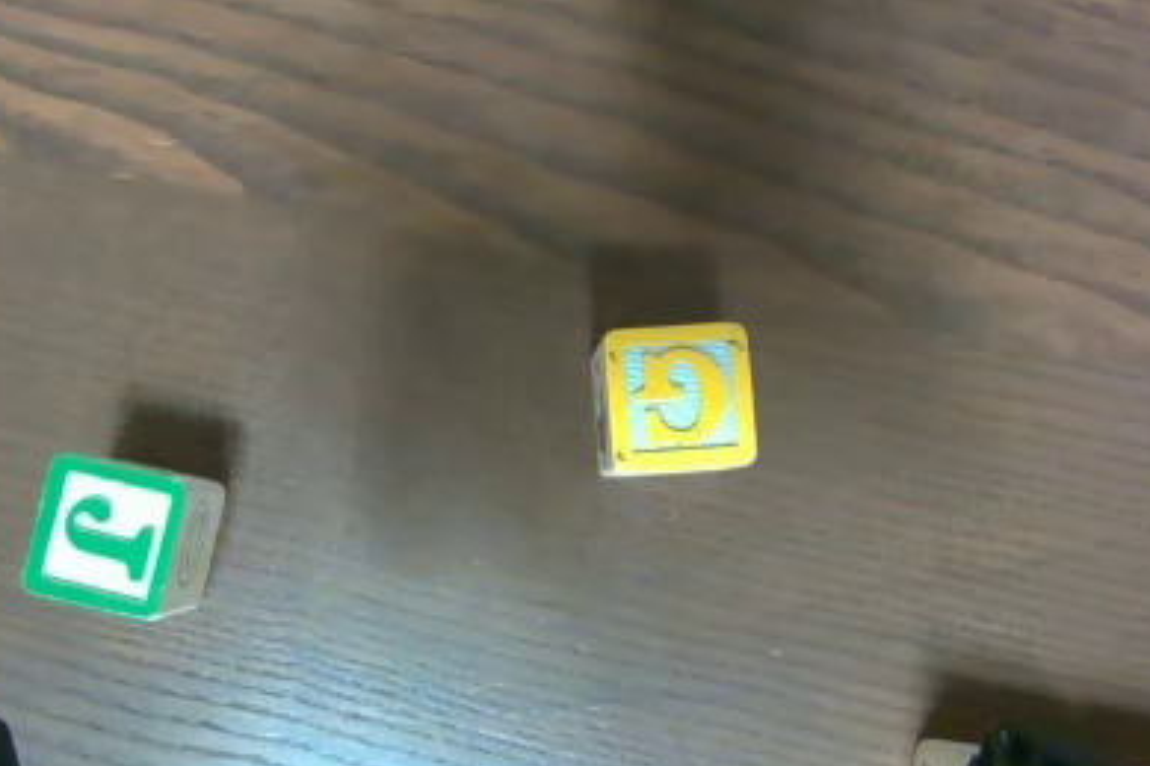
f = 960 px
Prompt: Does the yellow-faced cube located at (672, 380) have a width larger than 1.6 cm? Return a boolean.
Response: True

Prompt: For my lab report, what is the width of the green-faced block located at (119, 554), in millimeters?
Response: 38 mm

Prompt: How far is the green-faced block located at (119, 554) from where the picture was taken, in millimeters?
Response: 201 mm

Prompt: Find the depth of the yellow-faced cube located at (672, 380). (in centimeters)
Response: 20.2 cm

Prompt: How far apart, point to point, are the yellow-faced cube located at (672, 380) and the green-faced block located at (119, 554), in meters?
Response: 0.122 m

